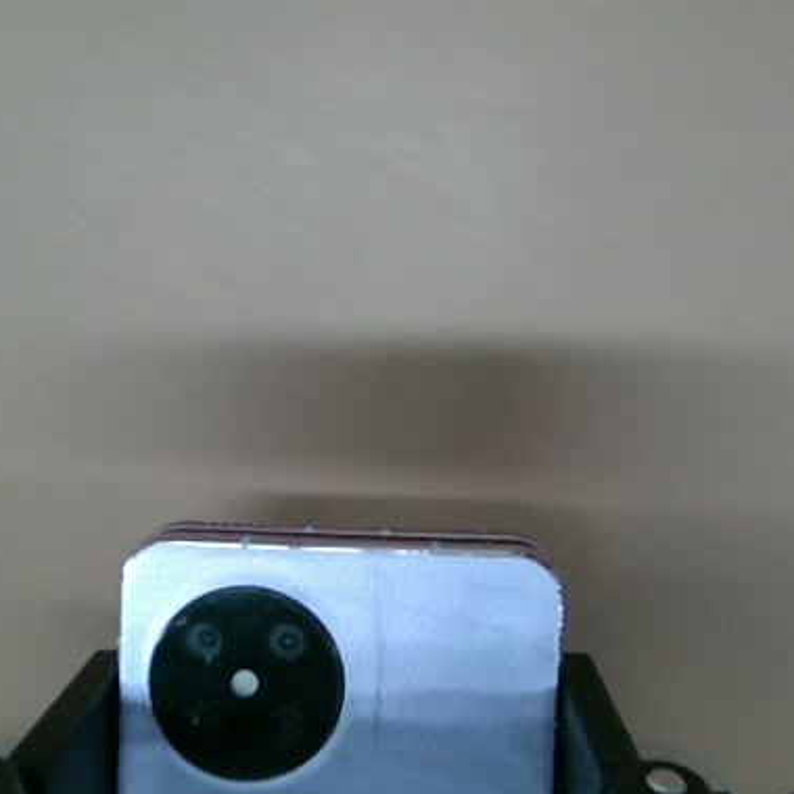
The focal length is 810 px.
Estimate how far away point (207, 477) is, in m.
0.200
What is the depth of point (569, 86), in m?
0.187
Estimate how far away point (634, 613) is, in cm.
20.2
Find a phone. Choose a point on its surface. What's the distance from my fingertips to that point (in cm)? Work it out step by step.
Where the fingertips would meet: pixel (342, 681), depth ~ 16.4 cm
Phone: pixel (341, 694), depth ~ 13.1 cm
Ahead = object depth - fingertip depth = 13.1 - 16.4 = -3.3 cm
Right of the fingertips ~ 0.2 cm
Down from the fingertips ~ -1.0 cm
Distance = sqrt(ahead**2 + right**2 + down**2) = sqrt((-3.3)**2 + 0.2**2 + (-1.0)**2) = 3.5 cm
